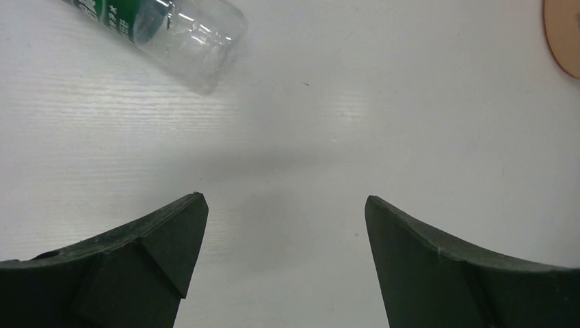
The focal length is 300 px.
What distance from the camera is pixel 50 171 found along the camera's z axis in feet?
0.740

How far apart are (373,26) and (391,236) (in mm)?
274

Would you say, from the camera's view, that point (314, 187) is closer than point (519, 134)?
Yes

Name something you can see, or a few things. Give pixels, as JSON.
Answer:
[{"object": "green-label bottle", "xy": [185, 28]}]

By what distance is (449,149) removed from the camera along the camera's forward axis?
365 mm

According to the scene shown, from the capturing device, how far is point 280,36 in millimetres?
279

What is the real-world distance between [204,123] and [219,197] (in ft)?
0.225

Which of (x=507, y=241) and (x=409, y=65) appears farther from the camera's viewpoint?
(x=507, y=241)

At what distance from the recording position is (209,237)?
0.272m

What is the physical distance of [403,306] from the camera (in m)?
0.095

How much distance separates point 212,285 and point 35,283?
243 mm

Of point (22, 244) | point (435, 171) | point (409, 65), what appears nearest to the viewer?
point (22, 244)

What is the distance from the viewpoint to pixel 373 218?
0.436ft

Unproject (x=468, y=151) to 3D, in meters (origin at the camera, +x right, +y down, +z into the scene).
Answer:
(0.223, -0.021, 0.377)

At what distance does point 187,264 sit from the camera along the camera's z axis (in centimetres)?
12.6

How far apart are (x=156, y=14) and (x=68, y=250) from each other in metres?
0.172

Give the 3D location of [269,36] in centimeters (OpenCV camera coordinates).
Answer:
(-2.3, -12.2, 27.6)

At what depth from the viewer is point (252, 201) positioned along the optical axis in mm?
284
